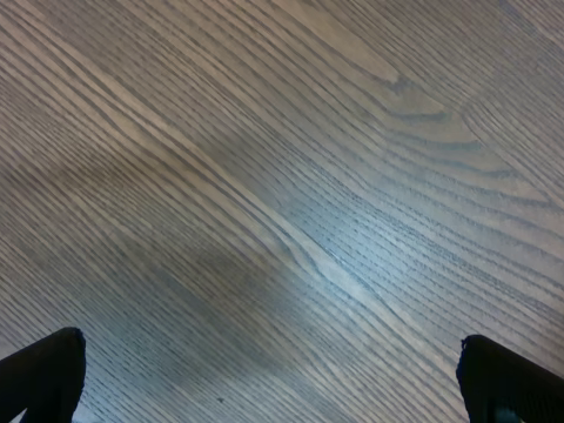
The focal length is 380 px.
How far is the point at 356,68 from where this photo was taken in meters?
0.248

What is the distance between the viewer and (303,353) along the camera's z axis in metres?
0.235

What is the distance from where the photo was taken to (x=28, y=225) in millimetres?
222

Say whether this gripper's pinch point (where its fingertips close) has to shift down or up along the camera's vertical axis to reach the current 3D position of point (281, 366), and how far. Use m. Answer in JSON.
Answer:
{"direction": "down", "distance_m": 0.061}

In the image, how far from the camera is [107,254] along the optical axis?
0.740 ft

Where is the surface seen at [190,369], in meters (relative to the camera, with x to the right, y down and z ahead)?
(-0.055, 0.095, 0.227)

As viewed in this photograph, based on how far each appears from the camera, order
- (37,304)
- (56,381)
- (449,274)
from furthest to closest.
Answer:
(449,274)
(37,304)
(56,381)

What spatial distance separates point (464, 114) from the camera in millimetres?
254

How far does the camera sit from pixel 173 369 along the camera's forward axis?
22.6cm

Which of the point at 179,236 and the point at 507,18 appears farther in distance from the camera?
the point at 507,18

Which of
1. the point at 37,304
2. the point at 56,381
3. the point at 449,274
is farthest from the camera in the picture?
the point at 449,274

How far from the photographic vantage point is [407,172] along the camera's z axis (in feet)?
0.814

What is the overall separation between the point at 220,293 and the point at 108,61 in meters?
0.158

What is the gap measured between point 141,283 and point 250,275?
2.58 inches

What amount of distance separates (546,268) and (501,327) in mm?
51

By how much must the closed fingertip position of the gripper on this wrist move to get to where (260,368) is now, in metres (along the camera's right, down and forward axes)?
(-0.011, 0.062, 0.136)

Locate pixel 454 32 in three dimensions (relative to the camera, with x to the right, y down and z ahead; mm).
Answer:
(115, -120, 257)

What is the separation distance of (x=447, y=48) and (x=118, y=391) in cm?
30.1

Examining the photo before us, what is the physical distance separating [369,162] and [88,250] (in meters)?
0.181

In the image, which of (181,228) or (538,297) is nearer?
(181,228)

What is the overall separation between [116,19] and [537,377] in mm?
268

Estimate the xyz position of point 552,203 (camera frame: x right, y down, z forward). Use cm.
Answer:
(18.2, -0.5, 25.8)

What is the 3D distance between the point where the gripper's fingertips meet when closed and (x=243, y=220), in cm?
14.5

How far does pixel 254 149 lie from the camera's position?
0.239m

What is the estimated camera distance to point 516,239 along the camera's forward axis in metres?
0.254

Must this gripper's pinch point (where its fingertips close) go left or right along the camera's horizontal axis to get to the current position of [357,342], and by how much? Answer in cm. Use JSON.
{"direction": "right", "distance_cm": 5.0}

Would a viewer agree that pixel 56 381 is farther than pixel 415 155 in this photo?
No
